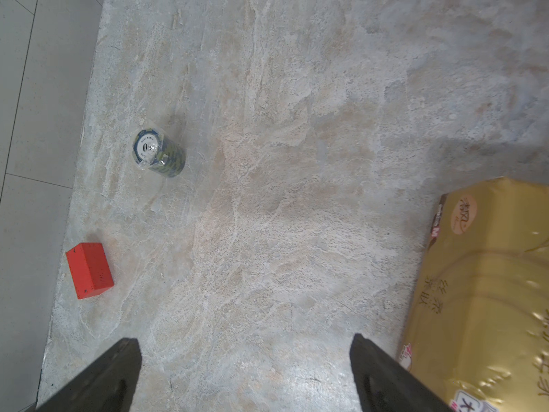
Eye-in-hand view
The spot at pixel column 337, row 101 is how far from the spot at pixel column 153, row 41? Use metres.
0.253 m.

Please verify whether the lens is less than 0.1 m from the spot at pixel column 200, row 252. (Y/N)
N.

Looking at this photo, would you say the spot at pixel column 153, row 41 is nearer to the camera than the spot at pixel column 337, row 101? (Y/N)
N.

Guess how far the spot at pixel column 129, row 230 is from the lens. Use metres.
0.270 m.

